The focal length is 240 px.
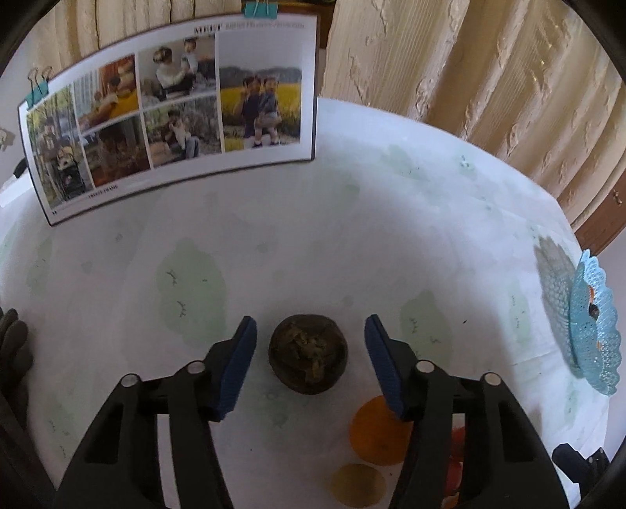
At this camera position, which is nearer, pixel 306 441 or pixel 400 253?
pixel 306 441

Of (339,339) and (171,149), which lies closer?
(339,339)

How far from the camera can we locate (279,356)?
10.7cm

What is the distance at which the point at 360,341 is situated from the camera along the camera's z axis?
0.134m

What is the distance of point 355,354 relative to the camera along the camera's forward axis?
5.09 inches

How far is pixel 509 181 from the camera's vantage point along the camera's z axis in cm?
28.0

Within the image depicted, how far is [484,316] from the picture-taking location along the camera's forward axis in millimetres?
152

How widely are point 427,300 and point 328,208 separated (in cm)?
10.1

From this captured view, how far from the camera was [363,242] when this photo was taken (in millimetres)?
171

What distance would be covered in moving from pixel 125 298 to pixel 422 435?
0.562 feet

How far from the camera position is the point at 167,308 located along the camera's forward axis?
12.6 centimetres

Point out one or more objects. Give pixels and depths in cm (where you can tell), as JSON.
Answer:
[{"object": "yellow-green fruit", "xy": [358, 485]}, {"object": "dark brown fruit", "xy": [307, 353], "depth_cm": 10.4}, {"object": "photo board", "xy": [172, 113], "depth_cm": 14.0}, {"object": "basket", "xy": [595, 325]}, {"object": "tomato", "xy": [456, 450]}, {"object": "dark glove", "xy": [12, 352]}]

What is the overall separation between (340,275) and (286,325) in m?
0.054

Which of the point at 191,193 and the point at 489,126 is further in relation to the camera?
the point at 489,126

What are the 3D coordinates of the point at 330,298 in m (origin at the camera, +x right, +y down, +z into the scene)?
(0.012, 0.024, 0.145)

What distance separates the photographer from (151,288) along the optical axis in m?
0.130

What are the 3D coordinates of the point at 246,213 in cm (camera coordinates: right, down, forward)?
(-4.7, -3.3, 17.1)

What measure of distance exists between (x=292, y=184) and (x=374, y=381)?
159mm
